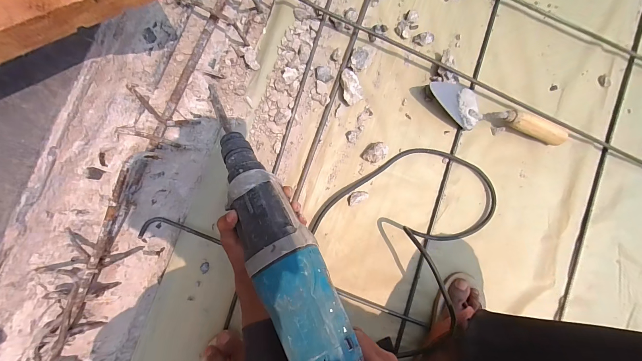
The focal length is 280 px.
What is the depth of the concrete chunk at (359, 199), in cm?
50.4
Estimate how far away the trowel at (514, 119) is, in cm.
50.3
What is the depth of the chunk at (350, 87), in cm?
49.9
